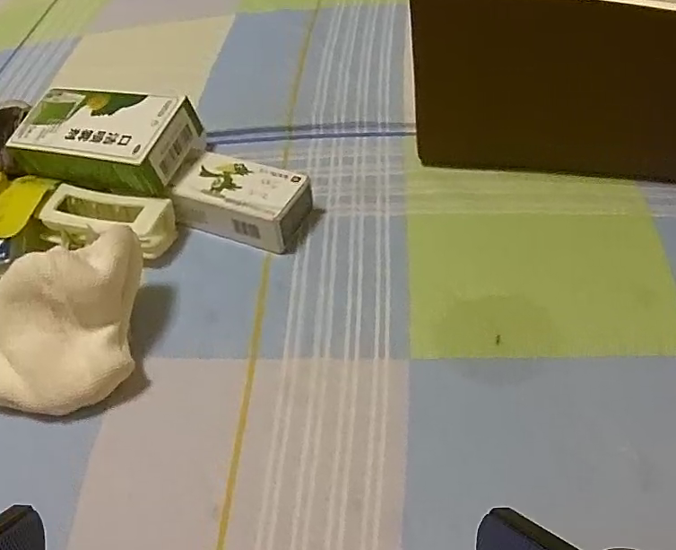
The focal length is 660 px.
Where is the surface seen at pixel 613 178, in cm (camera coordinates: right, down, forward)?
(17.0, -6.2, 38.9)

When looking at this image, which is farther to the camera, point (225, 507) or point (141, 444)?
point (141, 444)

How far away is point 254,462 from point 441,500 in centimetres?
8.3

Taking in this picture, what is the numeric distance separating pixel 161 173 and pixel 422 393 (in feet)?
0.619

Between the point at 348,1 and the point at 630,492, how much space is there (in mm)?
450

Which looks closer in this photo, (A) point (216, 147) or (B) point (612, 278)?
(B) point (612, 278)

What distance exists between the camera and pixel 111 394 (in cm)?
31.4

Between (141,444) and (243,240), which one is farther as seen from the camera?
(243,240)

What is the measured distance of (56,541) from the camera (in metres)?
0.263

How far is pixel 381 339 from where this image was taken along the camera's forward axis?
0.326 m

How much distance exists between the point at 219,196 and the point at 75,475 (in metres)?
0.168

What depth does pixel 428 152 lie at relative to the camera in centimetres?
40.0

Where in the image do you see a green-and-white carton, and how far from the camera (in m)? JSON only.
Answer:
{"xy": [106, 144], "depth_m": 0.363}

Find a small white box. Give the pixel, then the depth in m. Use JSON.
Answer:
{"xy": [245, 199], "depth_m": 0.363}

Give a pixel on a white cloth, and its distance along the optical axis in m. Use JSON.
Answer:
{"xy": [60, 323], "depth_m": 0.303}

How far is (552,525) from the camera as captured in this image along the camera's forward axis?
10.06 inches

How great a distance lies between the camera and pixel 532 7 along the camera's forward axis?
1.026ft

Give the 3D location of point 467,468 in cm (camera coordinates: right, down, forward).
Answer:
(5.7, 8.1, 27.7)

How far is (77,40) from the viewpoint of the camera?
56.1 cm

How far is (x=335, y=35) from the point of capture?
0.514 metres

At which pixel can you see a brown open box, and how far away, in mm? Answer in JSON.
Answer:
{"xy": [657, 90], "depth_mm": 337}
